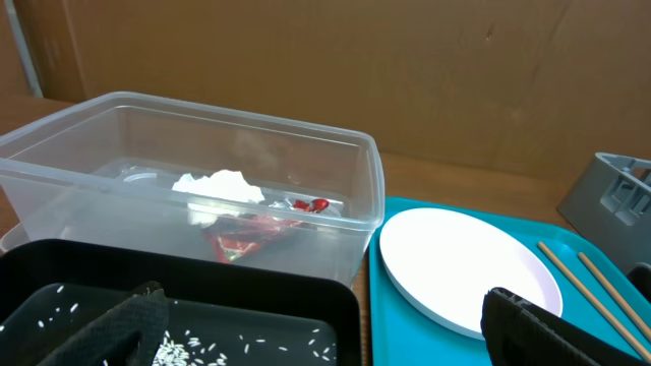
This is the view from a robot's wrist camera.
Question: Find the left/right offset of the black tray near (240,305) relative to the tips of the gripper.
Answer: That's 2.8 inches to the left.

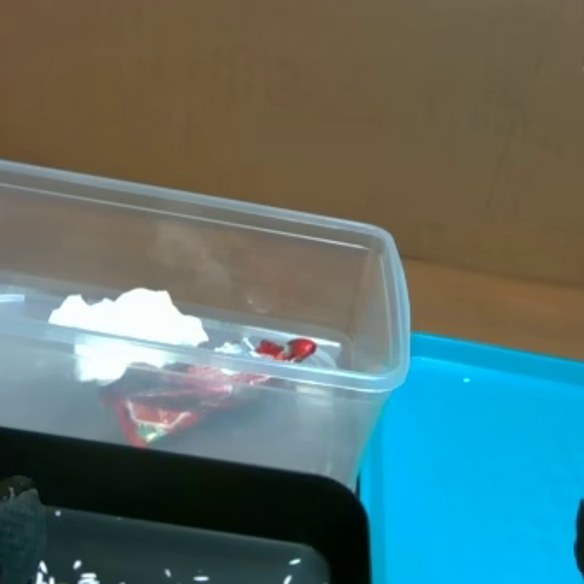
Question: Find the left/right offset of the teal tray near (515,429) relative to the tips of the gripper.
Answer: That's 5.6 inches to the right.

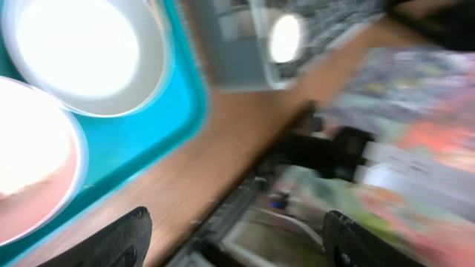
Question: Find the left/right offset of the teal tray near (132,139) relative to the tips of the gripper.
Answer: That's 4.7 inches to the left.

